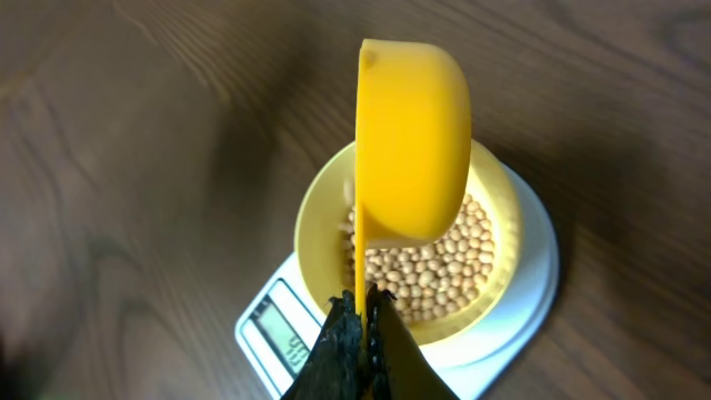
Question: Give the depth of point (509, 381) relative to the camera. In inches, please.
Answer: Somewhere near 8.4 in.

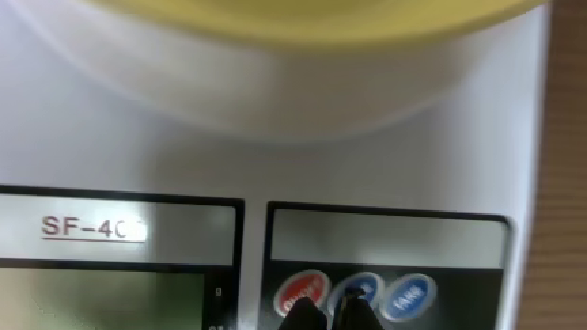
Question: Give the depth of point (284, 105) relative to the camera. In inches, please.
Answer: Somewhere near 4.1 in.

